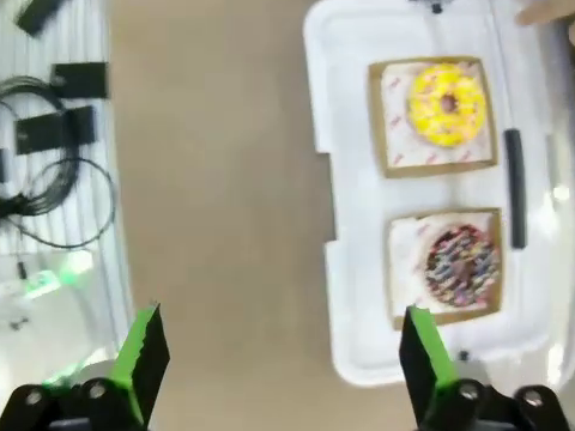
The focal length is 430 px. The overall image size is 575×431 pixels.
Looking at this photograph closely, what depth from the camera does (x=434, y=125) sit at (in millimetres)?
456

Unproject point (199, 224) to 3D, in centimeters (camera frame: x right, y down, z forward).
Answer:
(-10.2, 1.1, 50.0)

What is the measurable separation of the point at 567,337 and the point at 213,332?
1.309 ft

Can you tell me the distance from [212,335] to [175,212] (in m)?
0.156

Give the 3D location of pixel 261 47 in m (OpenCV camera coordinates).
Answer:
(-0.029, -0.197, 0.484)

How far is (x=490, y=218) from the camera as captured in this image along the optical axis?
0.475 metres

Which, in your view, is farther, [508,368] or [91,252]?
[91,252]

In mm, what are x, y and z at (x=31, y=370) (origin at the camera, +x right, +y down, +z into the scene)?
(-325, 204, 467)

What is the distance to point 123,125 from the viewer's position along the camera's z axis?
489mm

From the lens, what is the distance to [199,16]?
48.0cm

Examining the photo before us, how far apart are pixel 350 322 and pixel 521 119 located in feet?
1.085

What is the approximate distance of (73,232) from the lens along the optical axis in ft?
2.115

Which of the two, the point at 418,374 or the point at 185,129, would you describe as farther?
the point at 185,129

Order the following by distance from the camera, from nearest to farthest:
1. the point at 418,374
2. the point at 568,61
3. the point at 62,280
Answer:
the point at 418,374
the point at 568,61
the point at 62,280

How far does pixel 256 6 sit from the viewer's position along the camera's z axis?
1.573ft

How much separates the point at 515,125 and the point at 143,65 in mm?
467

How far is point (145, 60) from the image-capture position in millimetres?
484

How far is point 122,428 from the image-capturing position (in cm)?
8.2

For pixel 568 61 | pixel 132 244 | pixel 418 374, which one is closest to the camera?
pixel 418 374

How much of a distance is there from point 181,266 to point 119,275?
205 millimetres

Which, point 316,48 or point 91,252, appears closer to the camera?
point 316,48

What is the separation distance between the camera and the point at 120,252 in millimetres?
646

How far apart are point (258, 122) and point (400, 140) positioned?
166 mm
